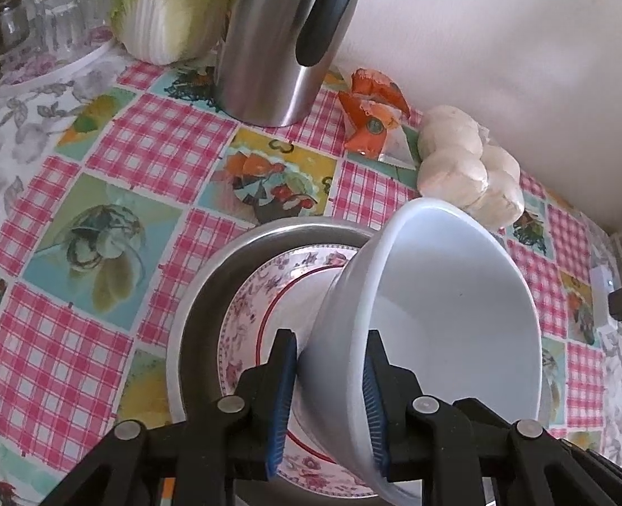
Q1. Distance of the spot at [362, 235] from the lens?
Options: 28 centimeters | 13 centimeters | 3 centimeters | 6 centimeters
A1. 28 centimeters

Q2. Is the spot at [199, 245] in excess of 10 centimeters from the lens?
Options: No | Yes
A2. Yes

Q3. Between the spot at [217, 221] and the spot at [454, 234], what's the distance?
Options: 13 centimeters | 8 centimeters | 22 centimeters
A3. 22 centimeters

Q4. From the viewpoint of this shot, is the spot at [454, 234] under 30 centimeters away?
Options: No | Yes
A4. Yes

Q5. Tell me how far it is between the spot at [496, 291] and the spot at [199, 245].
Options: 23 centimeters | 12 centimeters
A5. 23 centimeters

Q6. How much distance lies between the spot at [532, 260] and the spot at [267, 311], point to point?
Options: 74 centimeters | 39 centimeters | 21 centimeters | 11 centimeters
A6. 39 centimeters

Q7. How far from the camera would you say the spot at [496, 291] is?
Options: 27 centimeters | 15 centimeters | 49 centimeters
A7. 15 centimeters

